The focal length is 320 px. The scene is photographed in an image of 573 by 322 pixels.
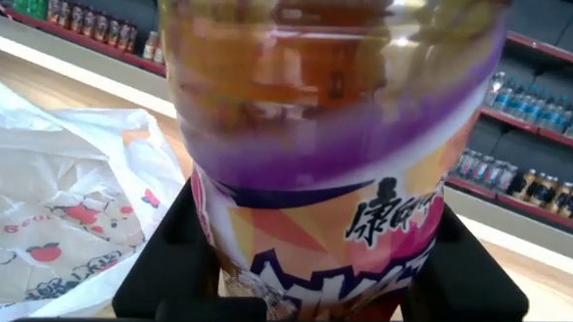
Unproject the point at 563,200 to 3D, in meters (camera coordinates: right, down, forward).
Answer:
(1.361, 0.192, 1.616)

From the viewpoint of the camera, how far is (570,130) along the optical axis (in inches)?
62.71

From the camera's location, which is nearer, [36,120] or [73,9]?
[36,120]

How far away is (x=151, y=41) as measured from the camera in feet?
5.70

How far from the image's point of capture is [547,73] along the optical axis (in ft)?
5.16

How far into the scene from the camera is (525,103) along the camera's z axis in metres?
1.60

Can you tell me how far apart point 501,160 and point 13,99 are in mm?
2141

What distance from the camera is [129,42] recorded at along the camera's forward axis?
176.3cm

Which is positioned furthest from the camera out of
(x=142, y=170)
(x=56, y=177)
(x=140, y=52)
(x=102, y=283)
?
(x=140, y=52)

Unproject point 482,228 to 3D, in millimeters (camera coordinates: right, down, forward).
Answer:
(252, 87, 422)

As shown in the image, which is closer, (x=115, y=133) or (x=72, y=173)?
(x=115, y=133)

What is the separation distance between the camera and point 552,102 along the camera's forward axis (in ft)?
5.21

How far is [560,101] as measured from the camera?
1.58 metres

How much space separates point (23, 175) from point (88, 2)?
1928 millimetres

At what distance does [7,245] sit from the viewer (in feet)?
1.14

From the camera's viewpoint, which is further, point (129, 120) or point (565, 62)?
point (565, 62)

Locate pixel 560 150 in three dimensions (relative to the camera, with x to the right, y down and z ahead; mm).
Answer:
(1453, -57, 1742)

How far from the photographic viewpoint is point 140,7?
1.88 meters

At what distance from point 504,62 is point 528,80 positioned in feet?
0.48

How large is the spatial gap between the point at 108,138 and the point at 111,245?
139mm

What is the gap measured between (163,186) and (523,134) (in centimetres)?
197.6

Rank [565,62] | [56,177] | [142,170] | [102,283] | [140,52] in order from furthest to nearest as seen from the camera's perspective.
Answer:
[140,52]
[565,62]
[56,177]
[142,170]
[102,283]

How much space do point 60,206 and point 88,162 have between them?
0.232 ft
